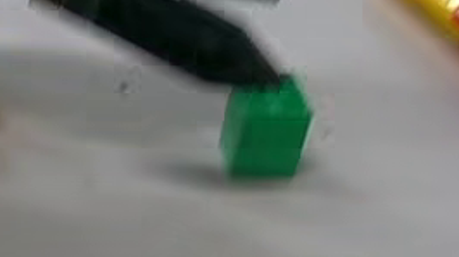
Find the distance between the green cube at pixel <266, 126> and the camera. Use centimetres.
29.0
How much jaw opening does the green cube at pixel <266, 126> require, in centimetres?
3.6
